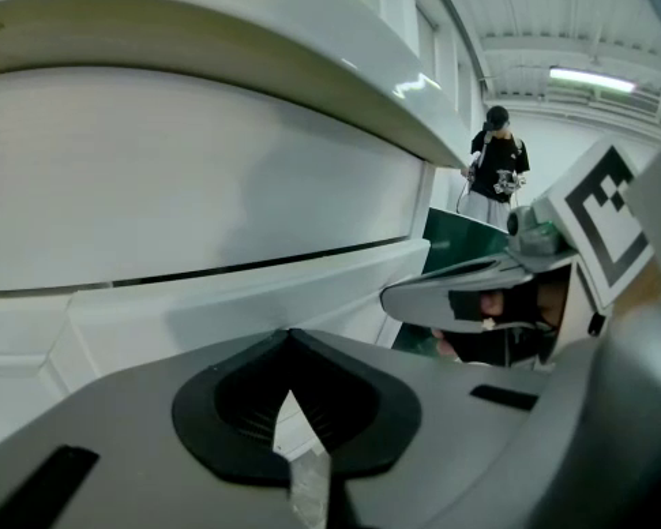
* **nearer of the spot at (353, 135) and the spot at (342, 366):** The spot at (342, 366)
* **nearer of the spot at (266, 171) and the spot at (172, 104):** The spot at (172, 104)
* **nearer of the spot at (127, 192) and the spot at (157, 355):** The spot at (127, 192)
